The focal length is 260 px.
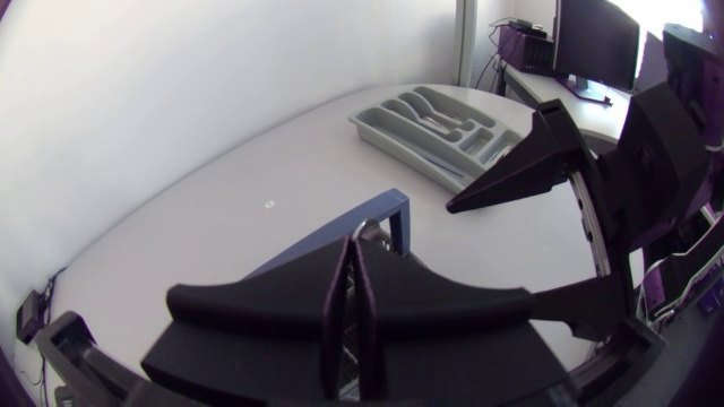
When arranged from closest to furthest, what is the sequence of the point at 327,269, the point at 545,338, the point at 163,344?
the point at 163,344, the point at 327,269, the point at 545,338

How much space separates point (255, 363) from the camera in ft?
0.106

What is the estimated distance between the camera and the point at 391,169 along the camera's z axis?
0.526m

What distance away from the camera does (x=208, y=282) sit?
36.6 centimetres

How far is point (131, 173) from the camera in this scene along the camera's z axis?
1.555ft

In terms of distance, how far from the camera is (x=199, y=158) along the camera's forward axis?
60.1 cm

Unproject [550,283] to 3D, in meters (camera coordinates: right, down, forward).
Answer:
(0.321, 0.159, 0.299)

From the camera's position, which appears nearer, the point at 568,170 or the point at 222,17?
the point at 568,170

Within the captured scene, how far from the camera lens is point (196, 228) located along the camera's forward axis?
1.482 ft

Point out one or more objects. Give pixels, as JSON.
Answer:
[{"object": "drawer organizer", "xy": [439, 128]}]

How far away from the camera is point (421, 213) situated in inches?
17.23

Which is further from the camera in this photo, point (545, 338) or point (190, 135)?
point (190, 135)

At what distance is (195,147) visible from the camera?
1.897 feet

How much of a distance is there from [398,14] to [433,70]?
14.64 inches

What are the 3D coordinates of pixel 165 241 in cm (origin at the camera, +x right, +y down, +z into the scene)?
(-39.5, 12.1, 43.2)

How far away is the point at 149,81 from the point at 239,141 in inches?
12.14

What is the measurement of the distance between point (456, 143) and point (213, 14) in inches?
24.58

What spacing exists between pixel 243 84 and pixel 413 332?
0.683 m
